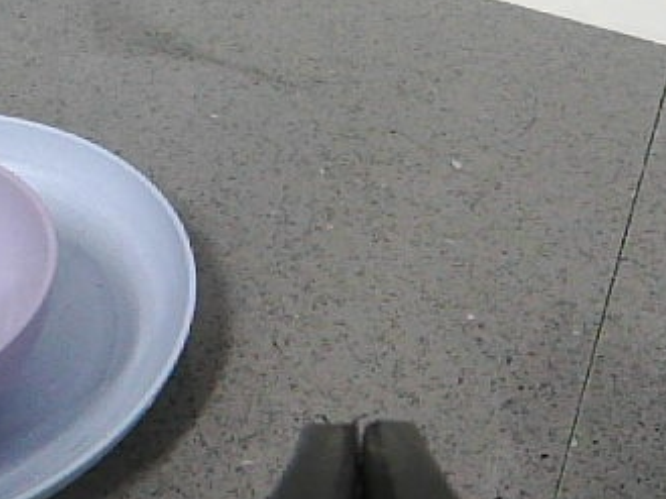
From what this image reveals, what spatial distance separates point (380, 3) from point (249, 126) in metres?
0.16

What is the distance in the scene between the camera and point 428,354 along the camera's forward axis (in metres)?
0.40

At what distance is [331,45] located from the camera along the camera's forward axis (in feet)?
1.90

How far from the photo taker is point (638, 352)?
41.3 centimetres

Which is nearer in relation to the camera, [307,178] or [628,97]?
[307,178]

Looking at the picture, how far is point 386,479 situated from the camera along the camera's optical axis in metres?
0.10

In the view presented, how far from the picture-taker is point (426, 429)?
372mm

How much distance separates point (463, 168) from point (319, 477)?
16.16 inches

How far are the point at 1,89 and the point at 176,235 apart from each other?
0.570 feet

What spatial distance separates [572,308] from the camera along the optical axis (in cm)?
42.9

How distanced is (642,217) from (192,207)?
8.55 inches

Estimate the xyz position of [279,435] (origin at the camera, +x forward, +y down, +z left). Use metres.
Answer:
(0.364, 0.068, 0.019)

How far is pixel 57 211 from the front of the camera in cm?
43.0

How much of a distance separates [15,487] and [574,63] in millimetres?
408

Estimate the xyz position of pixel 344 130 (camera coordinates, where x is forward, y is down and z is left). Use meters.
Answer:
(0.515, -0.062, -0.006)

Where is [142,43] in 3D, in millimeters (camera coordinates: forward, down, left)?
(559, -115, 106)

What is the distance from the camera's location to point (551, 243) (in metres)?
0.46

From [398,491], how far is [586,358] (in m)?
0.33

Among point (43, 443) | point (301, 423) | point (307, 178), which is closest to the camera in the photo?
point (43, 443)

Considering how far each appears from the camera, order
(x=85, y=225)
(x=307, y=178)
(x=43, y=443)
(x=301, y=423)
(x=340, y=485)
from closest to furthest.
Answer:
(x=340, y=485)
(x=43, y=443)
(x=301, y=423)
(x=85, y=225)
(x=307, y=178)

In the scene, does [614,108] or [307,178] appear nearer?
[307,178]

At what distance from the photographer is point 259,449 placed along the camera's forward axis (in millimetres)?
359

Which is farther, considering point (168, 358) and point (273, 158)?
point (273, 158)
